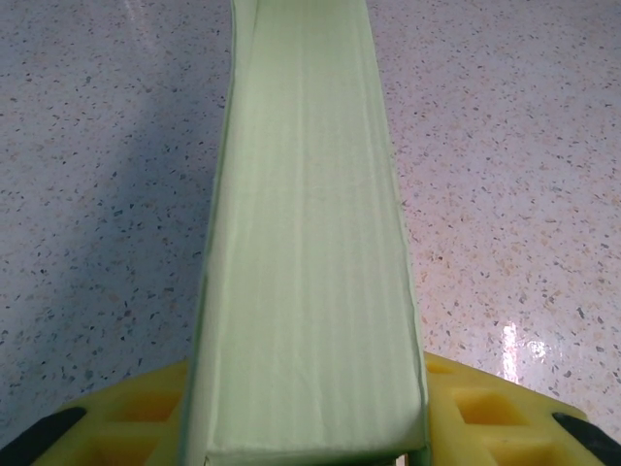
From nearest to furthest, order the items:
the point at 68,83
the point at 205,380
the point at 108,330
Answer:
the point at 205,380, the point at 108,330, the point at 68,83

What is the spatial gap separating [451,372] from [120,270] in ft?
0.540

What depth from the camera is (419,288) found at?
0.189 metres

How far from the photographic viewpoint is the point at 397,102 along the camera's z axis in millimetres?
262

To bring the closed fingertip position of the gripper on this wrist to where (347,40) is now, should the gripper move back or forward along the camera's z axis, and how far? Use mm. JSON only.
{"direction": "forward", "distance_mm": 33}

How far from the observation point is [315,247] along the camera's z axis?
7.8 cm

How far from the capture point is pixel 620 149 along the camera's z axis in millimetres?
249

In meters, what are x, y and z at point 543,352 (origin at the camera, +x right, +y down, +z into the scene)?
(0.109, 0.056, 0.175)

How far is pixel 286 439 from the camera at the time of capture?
59mm

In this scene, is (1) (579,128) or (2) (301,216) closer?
(2) (301,216)

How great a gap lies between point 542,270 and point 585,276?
0.023 metres

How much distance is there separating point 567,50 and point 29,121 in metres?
0.401

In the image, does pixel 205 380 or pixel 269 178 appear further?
pixel 269 178

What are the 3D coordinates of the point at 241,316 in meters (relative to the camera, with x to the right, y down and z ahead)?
(-0.013, 0.015, 0.069)

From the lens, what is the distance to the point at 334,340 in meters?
0.068

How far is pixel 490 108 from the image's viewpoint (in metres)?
0.264

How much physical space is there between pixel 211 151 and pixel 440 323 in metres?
0.161

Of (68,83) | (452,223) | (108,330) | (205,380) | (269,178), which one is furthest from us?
(68,83)

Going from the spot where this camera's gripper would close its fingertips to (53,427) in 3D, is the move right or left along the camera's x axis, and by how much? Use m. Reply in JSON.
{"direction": "left", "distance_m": 0.041}

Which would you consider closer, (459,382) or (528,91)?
(459,382)

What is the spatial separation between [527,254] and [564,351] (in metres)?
0.052

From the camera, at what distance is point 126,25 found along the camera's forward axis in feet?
0.967

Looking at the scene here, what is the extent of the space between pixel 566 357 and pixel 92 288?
8.91 inches

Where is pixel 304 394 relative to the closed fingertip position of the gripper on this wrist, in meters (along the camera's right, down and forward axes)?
(-0.002, -0.007, -0.030)

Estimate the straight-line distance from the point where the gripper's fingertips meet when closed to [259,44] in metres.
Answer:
0.096

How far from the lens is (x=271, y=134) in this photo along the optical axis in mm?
97

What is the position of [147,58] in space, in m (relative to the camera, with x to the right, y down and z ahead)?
(-0.119, -0.127, 0.274)
